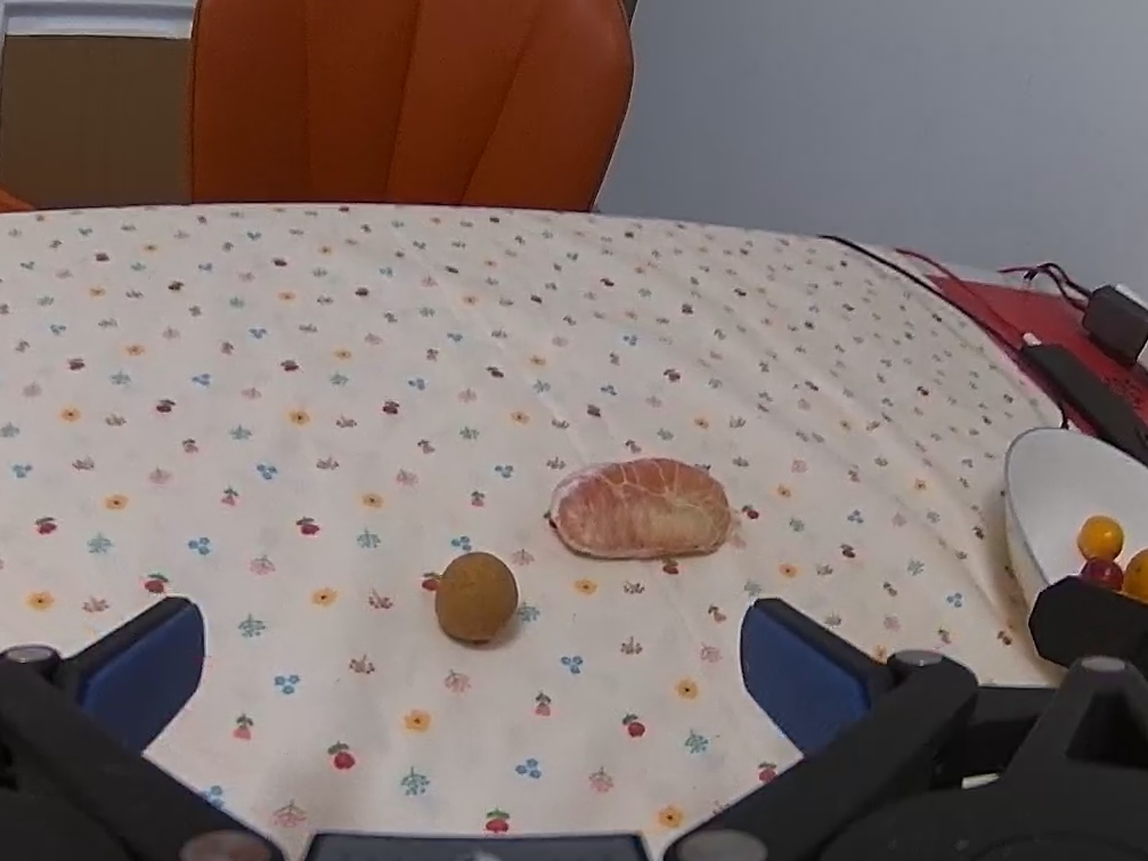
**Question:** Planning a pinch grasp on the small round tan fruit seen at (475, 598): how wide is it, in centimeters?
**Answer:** 2.7

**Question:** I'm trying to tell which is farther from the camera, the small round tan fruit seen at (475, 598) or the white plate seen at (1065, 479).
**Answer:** white plate

